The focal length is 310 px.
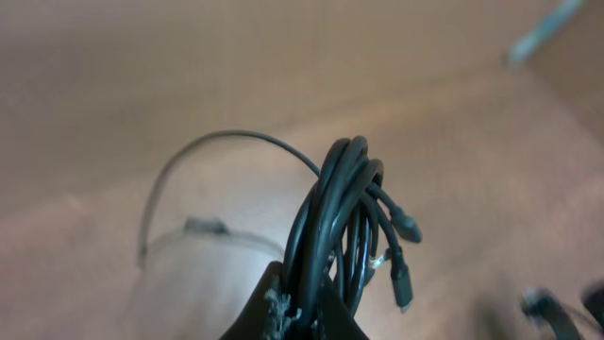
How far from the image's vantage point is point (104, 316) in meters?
0.396

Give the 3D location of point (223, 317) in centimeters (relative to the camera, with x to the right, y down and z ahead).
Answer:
(-11.1, 20.5, 42.5)

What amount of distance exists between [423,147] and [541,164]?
0.308 m

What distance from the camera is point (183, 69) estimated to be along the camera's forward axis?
371mm

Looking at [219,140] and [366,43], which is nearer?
[366,43]

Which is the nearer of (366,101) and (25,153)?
(25,153)

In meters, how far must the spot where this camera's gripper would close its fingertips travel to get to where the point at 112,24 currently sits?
0.314

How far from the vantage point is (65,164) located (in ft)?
1.337

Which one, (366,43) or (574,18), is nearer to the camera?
(366,43)

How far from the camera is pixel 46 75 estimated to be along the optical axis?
0.977ft

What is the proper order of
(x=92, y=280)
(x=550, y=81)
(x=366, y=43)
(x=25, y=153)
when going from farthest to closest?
(x=550, y=81) → (x=366, y=43) → (x=92, y=280) → (x=25, y=153)

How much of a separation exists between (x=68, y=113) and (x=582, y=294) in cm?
87.2

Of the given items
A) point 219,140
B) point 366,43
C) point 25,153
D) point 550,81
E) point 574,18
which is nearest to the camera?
point 25,153

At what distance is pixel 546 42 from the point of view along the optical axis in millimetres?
836

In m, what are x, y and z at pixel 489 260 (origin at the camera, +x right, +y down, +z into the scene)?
(0.343, 0.165, 0.560)

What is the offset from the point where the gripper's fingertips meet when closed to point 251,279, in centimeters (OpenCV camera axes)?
(-7.6, 12.8, 36.2)

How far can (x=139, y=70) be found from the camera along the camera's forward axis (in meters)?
0.342

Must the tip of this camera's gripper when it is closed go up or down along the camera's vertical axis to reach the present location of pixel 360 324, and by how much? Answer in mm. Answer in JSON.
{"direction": "down", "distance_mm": 198}

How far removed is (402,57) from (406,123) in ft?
0.503

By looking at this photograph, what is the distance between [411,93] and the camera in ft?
2.393

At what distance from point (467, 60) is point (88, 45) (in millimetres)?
765

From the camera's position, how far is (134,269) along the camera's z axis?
0.429 m

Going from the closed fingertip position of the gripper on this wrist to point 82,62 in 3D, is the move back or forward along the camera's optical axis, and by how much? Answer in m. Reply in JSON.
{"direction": "forward", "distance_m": 0.209}

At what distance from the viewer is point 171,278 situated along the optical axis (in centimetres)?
43.4

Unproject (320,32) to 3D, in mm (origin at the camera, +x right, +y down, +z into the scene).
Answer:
(24, -193, 428)

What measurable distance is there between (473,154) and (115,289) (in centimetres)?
71.5

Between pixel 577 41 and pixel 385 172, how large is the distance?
2.143ft
